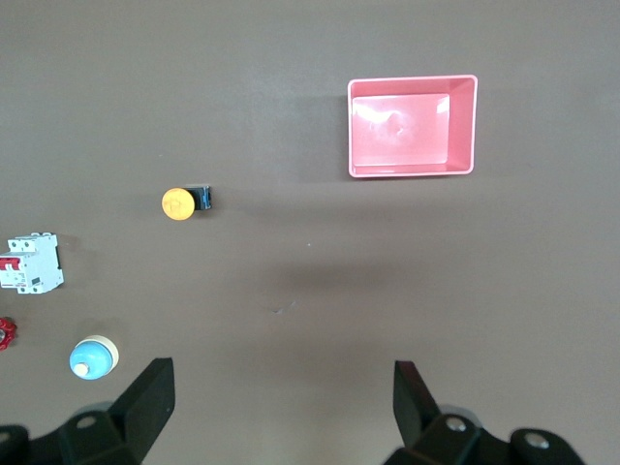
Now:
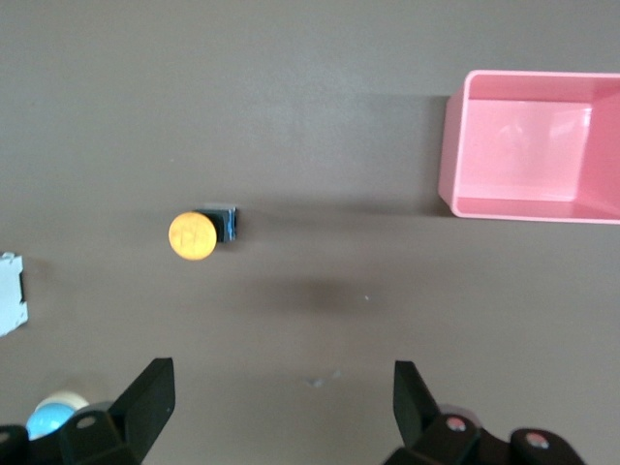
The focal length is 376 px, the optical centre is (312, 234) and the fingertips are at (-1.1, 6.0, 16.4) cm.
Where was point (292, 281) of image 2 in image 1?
[254, 237]
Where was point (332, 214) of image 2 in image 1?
[278, 185]
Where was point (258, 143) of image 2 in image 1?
[221, 139]
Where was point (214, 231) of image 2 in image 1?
[192, 199]
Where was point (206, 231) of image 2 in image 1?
[187, 199]
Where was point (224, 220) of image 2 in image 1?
[200, 194]
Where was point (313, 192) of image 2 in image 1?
[263, 170]
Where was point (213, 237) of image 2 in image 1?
[192, 203]
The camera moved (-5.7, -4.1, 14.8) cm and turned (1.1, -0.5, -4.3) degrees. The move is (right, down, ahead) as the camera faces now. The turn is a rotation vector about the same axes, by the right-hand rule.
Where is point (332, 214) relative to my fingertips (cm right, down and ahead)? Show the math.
Match in image 1: (278, 185)
Lens distortion: small
Without the rotation = (278, 185) rotated by (-1.1, 0.5, 4.3) degrees = (285, 190)
Shift in x = 285 − 332 = -47 px
Pixels from centre = 285 − 312 = -27 px
Depth = (focal length × move right − pixels from centre × move ahead) ÷ shift = (376 × (-5.7) − (-27) × 14.8) ÷ (-47) = (-2143.2 − (-399.6)) ÷ (-47) = -1743.6 ÷ (-47) = 37.1 cm
Right of the camera = (x − centre x) × depth ÷ focal length = (332 − 312) × 37.1 ÷ 376 = 2.0 cm
Down from the camera = (y − centre y) × depth ÷ focal length = (214 − 234) × 37.1 ÷ 376 = -2.0 cm
From the fingertips = (right, down, depth) − fingertips = (2.0, -2.0, 37.1) − (-1.1, 6.0, 16.4) = (3.1, -8.0, 20.7) cm
If I closed now, would that point be between the fingertips? no
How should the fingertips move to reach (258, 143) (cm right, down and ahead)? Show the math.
Match in image 1: (221, 139)
Lens distortion: small
Without the rotation = (221, 139) rotated by (-1.1, 0.5, 4.3) degrees = (232, 140)
Shift in x = 232 − 258 = -26 px
Pixels from centre = 232 − 312 = -80 px
Depth = (focal length × move right − pixels from centre × move ahead) ÷ shift = (376 × (-5.7) − (-80) × 14.8) ÷ (-26) = (-2143.2 − (-1184)) ÷ (-26) = -959.2 ÷ (-26) = 36.9 cm
Right of the camera = (x − centre x) × depth ÷ focal length = (258 − 312) × 36.9 ÷ 376 = -5.3 cm
Down from the camera = (y − centre y) × depth ÷ focal length = (143 − 234) × 36.9 ÷ 376 = -8.9 cm
From the fingertips = (right, down, depth) − fingertips = (-5.3, -8.9, 36.9) − (-1.1, 6.0, 16.4) = (-4.2, -14.9, 20.5) cm
If I closed now, would that point be between the fingertips? no
